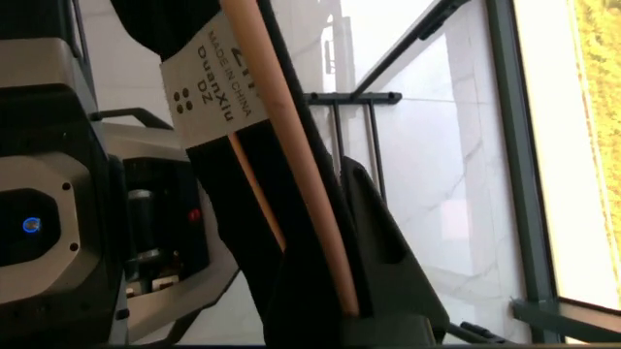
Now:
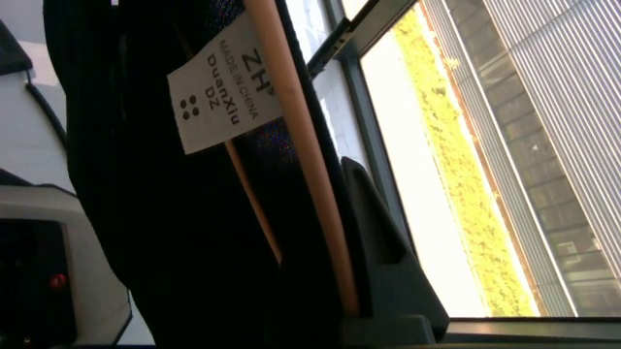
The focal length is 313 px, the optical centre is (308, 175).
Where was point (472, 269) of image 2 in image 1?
[610, 236]
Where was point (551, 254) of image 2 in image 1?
out of view
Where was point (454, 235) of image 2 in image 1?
[593, 193]
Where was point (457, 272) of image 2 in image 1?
[588, 237]
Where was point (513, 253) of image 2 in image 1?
out of view
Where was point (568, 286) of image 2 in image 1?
out of view
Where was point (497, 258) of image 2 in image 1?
out of view
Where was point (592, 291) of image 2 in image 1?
out of view
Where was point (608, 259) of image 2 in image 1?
out of view
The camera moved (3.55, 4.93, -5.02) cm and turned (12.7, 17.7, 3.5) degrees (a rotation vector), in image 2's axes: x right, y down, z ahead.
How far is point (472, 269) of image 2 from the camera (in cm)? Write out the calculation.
Same point in image 1: (610, 236)
Lens distortion: small
Without the rotation = (610, 236) rotated by (-12.7, -17.7, -3.5) degrees = (477, 278)
Disparity in y = 278 − 269 = 9 px, too small to triangulate
Depth ≈ 250.7 cm
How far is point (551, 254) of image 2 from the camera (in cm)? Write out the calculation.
Same point in image 1: out of view, so can't triangulate
Depth ≈ 222.4 cm
